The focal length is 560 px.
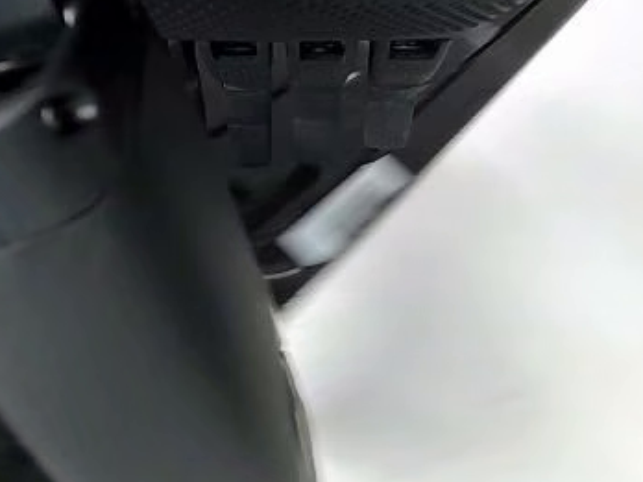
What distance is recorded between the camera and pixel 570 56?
11.15 inches

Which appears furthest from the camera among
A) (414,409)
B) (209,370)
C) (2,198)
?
(414,409)

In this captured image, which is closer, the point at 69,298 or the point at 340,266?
the point at 69,298

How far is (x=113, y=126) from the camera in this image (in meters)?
0.049

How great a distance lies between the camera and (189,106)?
0.201ft

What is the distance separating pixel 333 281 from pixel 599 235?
4.45 inches

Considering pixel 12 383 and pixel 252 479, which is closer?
pixel 12 383

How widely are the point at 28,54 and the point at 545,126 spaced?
238 millimetres

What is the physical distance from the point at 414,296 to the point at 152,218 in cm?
13.6

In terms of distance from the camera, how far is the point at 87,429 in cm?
6.6

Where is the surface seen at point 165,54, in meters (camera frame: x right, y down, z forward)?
(-0.017, -0.020, 0.058)

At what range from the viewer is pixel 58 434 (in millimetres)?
66

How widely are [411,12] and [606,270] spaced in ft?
0.560

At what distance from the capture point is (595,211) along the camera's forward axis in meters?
0.226

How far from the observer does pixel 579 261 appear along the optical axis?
0.685 feet

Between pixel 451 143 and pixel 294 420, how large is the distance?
16.1 cm

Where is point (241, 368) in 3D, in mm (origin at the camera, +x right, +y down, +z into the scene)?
(-10, 16, 71)

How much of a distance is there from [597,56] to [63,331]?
0.310 m

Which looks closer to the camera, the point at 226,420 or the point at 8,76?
the point at 8,76

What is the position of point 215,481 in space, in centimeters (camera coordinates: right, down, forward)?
(-1.5, 3.3, 7.9)

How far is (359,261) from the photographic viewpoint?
7.21 inches

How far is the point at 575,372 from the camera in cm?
18.2

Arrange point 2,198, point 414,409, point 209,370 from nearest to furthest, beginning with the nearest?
point 2,198 → point 209,370 → point 414,409
